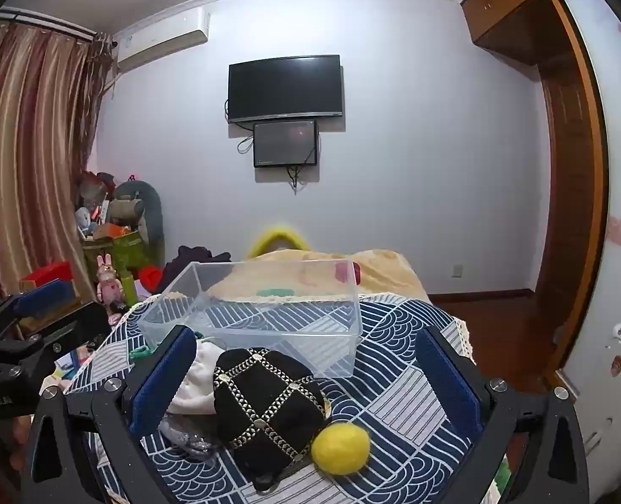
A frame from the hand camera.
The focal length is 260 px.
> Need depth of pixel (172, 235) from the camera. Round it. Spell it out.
one hundred seventy-seven centimetres
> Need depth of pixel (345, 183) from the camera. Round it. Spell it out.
one hundred sixty-two centimetres
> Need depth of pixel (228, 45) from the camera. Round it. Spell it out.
one hundred thirty-six centimetres
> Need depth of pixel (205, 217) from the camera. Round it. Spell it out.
one hundred seventy-three centimetres
